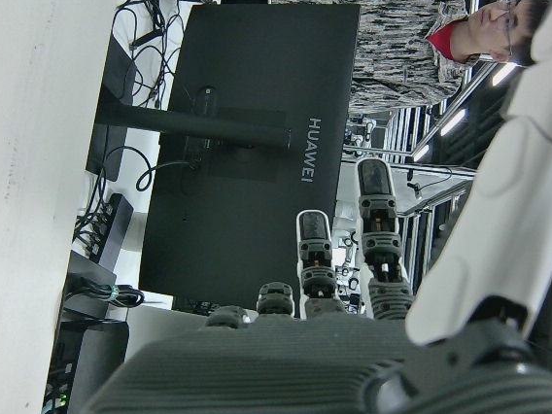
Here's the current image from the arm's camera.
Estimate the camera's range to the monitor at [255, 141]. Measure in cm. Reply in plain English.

Along the camera's viewing axis, the monitor at [255, 141] is 67.6 centimetres out.

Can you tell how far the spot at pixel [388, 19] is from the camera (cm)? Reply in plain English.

Seen from the camera, the spot at pixel [388, 19] lies at a depth of 147.0 centimetres.

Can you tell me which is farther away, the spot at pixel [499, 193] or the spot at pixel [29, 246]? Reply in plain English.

Seen from the camera, of the spot at pixel [499, 193] and the spot at pixel [29, 246] the further one is the spot at pixel [29, 246].

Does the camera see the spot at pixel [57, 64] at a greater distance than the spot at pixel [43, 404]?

no

